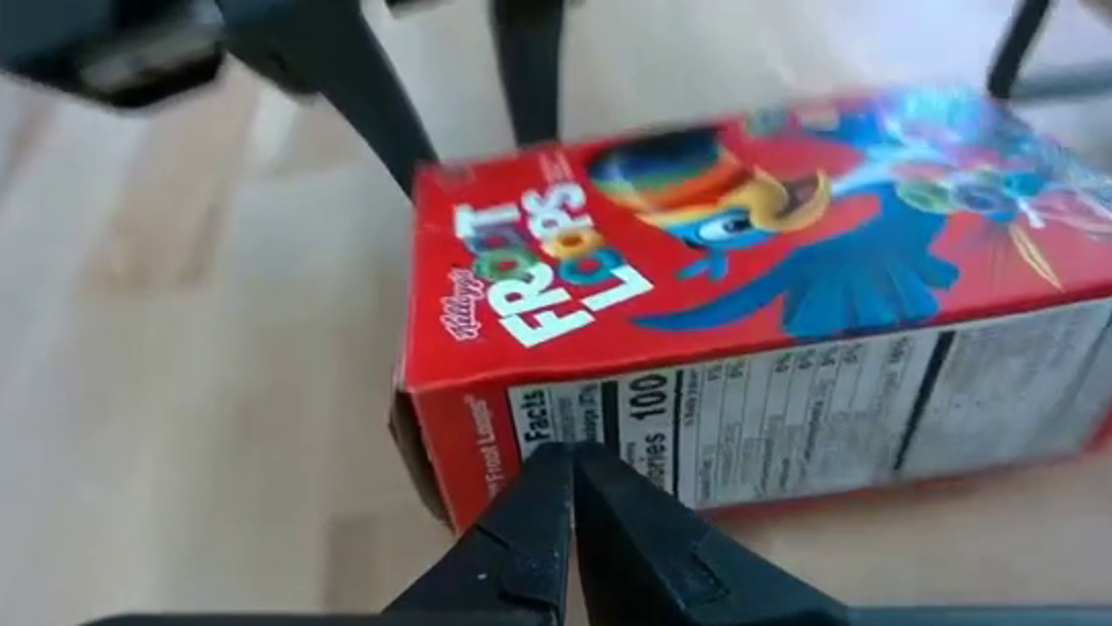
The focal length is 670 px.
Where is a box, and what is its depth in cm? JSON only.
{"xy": [822, 297], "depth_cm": 10.0}
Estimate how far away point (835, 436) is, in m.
0.11
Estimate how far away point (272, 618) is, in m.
0.04
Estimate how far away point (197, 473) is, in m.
0.15
